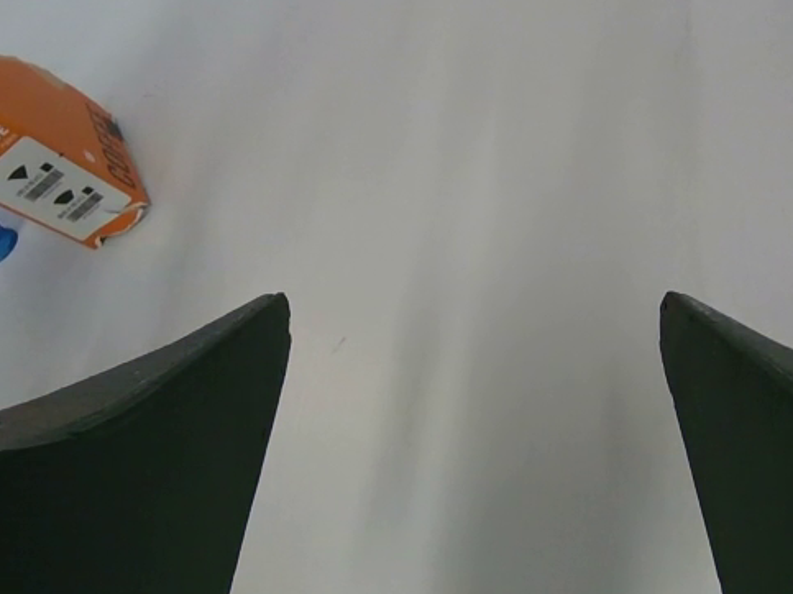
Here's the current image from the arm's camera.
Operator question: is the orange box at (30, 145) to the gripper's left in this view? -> yes
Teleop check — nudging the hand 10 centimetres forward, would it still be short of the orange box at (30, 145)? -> yes
